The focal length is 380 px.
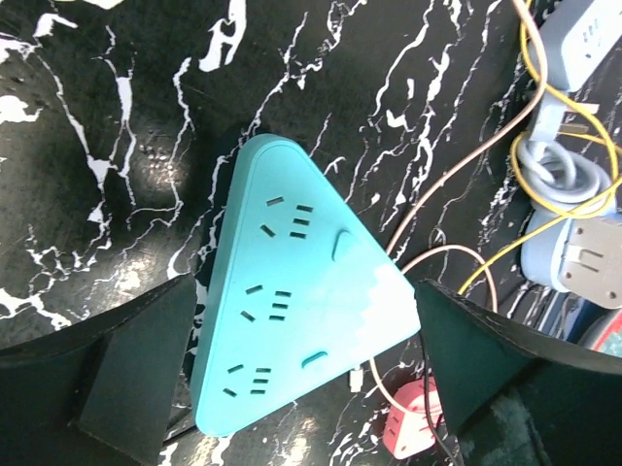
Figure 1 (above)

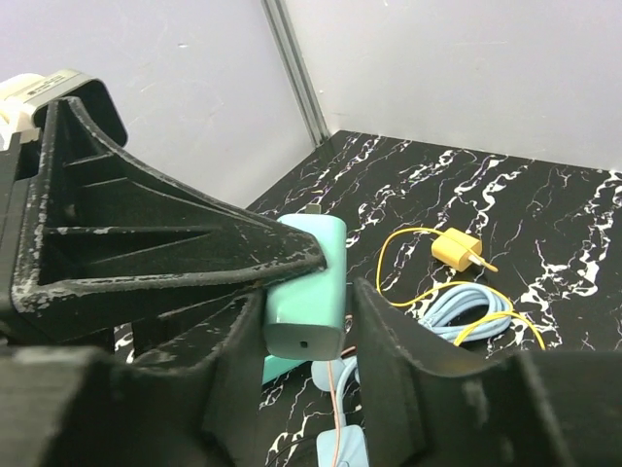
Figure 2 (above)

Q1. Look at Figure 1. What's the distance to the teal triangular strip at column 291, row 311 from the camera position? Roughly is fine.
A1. About 183 mm.

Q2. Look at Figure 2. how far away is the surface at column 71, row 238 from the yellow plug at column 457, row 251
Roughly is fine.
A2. About 418 mm.

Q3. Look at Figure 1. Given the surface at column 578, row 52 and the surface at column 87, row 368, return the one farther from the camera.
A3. My answer is the surface at column 578, row 52.

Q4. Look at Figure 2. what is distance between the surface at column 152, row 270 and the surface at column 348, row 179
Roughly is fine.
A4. roughly 586 mm

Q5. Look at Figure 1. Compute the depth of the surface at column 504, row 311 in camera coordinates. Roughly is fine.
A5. It's about 360 mm away.

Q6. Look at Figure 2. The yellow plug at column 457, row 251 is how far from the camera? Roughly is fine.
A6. Roughly 449 mm.

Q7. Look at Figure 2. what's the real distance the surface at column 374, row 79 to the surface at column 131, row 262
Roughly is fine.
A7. About 647 mm, straight-line.

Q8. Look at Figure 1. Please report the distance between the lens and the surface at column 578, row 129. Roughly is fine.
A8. The surface at column 578, row 129 sits about 313 mm away.

